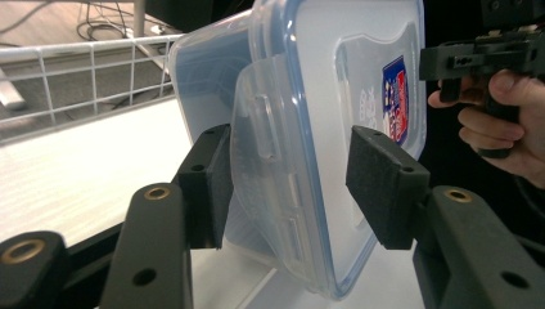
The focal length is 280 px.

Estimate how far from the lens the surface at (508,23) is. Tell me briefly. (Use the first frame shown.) Depth: 242 mm.
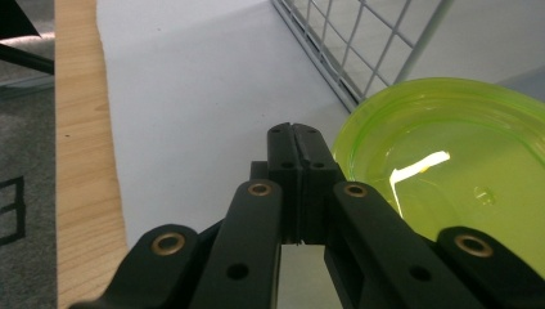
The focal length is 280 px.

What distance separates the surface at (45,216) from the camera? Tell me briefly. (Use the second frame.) It's about 842 mm away.
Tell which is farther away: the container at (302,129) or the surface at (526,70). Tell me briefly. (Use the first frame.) It's the surface at (526,70).
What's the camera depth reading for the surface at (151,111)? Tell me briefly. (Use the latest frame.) I'd say 178 mm.
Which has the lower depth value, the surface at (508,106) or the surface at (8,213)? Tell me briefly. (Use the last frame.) The surface at (508,106), I think.
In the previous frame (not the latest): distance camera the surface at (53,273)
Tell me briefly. 54 mm from the camera.
